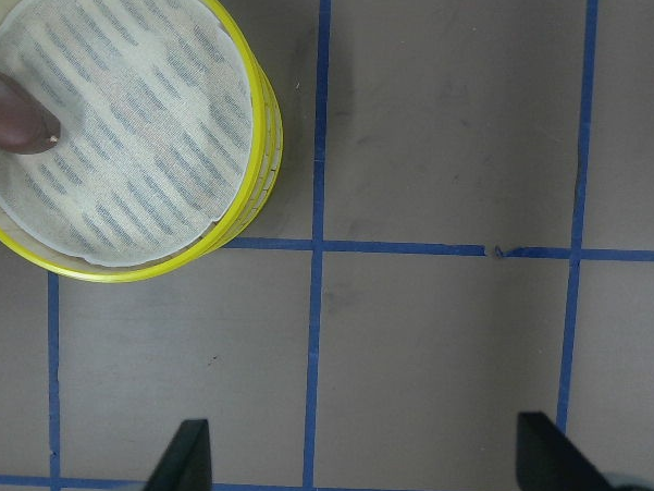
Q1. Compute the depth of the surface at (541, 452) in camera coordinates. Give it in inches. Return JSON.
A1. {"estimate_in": 5.1}

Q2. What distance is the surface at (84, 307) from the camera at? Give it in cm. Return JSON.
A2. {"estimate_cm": 47.1}

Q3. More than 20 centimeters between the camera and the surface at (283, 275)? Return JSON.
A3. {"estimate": true}

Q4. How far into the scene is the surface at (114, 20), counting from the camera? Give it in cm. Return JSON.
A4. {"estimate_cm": 35.7}

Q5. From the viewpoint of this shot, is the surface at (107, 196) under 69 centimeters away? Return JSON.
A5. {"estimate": true}

